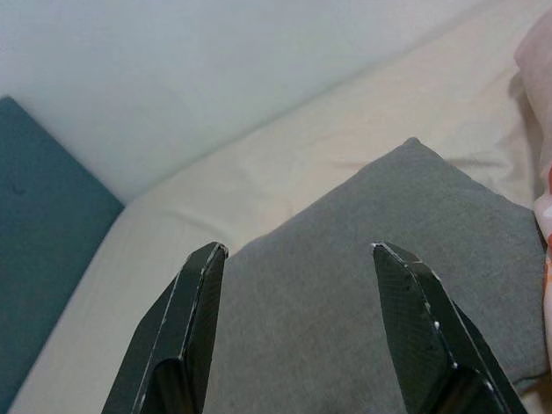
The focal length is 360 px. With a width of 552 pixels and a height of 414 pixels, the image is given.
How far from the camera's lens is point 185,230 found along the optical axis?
0.788 meters

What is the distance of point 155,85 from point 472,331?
950mm

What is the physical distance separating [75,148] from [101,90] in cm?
20.0

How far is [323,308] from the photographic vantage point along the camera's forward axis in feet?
0.936

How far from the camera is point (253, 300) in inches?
12.88

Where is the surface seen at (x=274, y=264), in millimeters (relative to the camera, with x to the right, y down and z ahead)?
(-1, 55, 345)

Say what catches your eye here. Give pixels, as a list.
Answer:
- blue headboard (28, 261)

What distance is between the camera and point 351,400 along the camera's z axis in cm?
23.8

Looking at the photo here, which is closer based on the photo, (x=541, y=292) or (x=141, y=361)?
(x=141, y=361)

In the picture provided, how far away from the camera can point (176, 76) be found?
88.3 centimetres

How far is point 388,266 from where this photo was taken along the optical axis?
104mm

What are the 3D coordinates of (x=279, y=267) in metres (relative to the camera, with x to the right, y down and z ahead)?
(0.003, 0.057, 0.338)

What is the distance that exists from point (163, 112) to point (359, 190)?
708 millimetres

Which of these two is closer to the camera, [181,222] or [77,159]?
[181,222]

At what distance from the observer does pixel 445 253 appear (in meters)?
0.274

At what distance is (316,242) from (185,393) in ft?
0.901

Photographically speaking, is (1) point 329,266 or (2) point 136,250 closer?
(1) point 329,266

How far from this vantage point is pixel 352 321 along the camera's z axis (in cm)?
26.7
